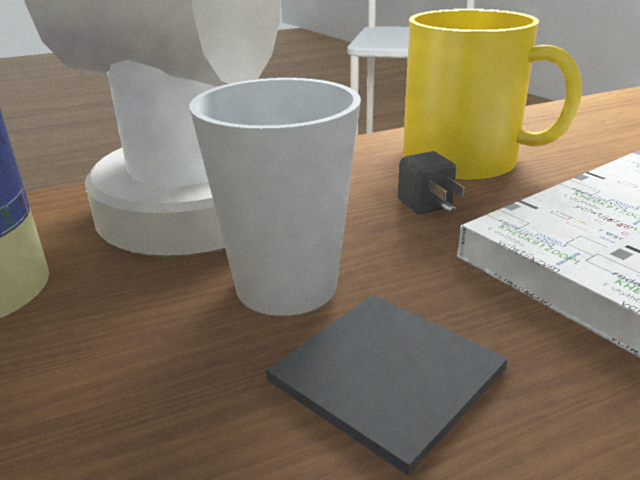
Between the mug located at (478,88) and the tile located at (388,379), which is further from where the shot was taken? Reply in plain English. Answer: Farther: the mug
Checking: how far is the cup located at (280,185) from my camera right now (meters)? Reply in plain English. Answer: The cup located at (280,185) sits about 0.244 metres away.
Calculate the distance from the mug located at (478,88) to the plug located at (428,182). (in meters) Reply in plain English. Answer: Somewhere around 0.079 metres.
